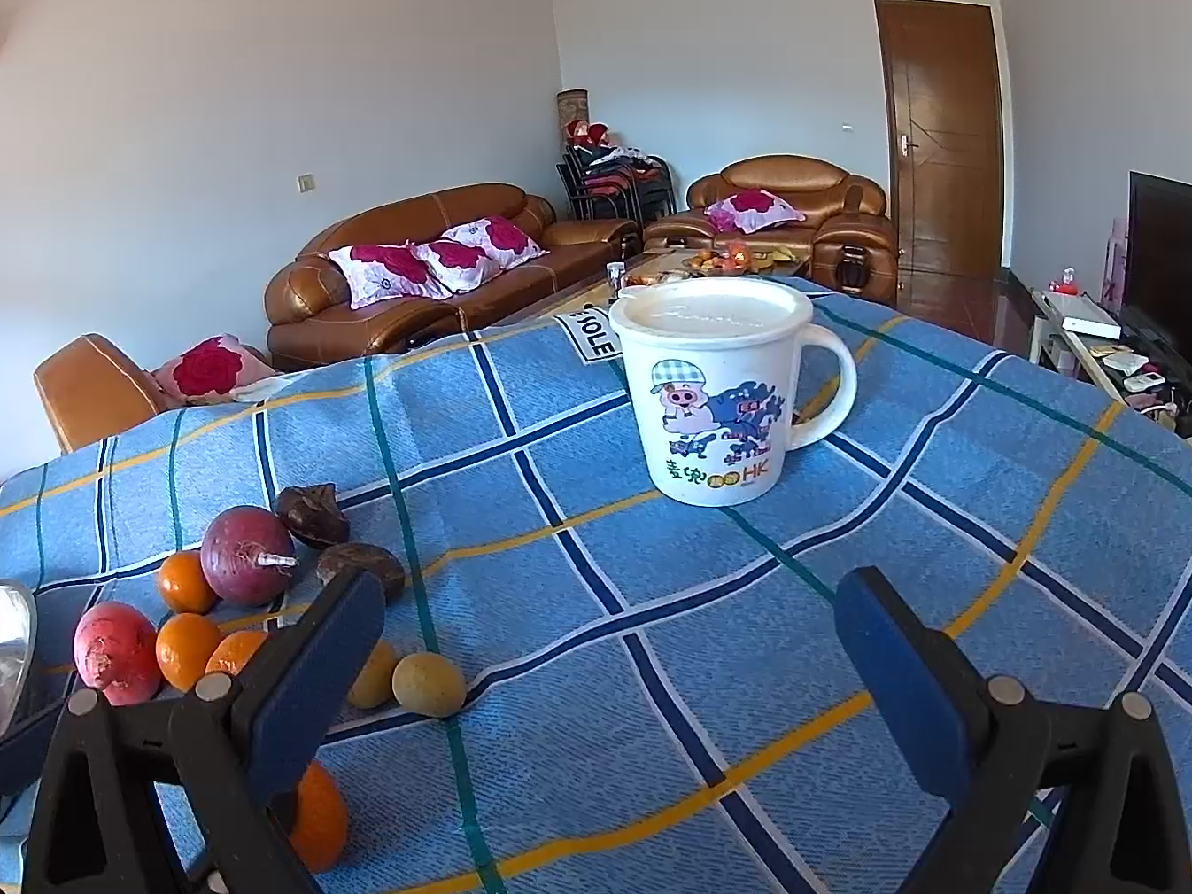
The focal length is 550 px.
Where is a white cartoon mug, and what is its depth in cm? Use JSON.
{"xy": [708, 349], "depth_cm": 22.3}
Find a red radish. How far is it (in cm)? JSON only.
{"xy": [245, 553], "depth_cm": 21.2}
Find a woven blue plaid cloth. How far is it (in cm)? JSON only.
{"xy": [669, 761], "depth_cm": 14.9}
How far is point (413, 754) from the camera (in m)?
0.158
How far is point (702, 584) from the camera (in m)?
0.223
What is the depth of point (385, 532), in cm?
28.1
